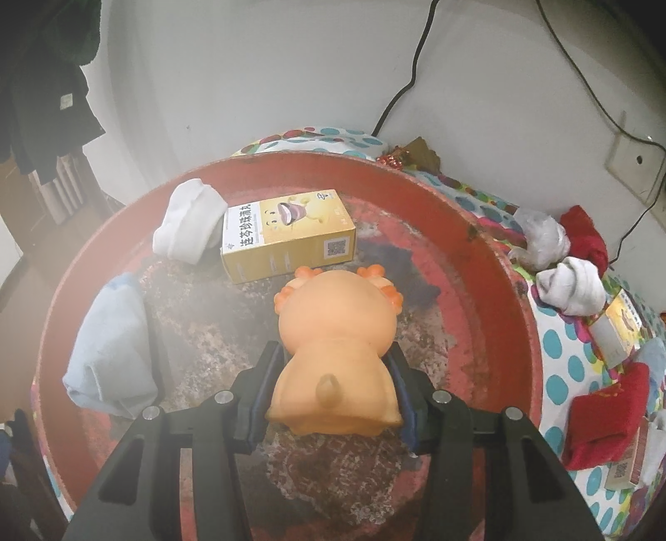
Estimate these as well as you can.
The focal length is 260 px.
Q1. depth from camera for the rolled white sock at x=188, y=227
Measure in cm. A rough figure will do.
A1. From the lens, the rolled white sock at x=188, y=227 is about 15 centimeters away.

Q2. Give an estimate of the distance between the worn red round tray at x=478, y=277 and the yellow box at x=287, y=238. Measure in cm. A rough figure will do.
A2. Measured point to point, the worn red round tray at x=478, y=277 and the yellow box at x=287, y=238 are 13 centimeters apart.

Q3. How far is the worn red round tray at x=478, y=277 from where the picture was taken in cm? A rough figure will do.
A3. The z-distance from the camera to the worn red round tray at x=478, y=277 is 15 centimeters.

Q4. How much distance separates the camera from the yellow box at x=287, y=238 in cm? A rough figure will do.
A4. Looking through the camera, the yellow box at x=287, y=238 is about 15 centimeters away.

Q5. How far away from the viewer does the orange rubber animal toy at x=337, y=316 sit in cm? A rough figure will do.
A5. The picture puts the orange rubber animal toy at x=337, y=316 at a depth of 10 centimeters.

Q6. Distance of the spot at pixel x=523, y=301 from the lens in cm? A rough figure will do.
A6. The camera sees the spot at pixel x=523, y=301 at a depth of 12 centimeters.

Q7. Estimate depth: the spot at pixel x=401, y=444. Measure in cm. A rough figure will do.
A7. Measured from the camera, the spot at pixel x=401, y=444 is 11 centimeters away.

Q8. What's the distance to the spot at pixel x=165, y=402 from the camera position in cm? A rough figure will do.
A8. The spot at pixel x=165, y=402 has a depth from the camera of 11 centimeters.

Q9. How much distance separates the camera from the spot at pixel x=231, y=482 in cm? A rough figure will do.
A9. The distance between the lens and the spot at pixel x=231, y=482 is 4 centimeters.

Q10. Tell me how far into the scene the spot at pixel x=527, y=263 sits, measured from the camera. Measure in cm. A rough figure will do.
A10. The spot at pixel x=527, y=263 has a depth from the camera of 18 centimeters.

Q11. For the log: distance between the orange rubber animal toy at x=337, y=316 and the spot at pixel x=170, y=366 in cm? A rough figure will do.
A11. The distance separating the orange rubber animal toy at x=337, y=316 and the spot at pixel x=170, y=366 is roughly 11 centimeters.

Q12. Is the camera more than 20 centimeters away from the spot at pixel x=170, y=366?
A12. No.

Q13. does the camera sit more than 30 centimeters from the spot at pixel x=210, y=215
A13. No.

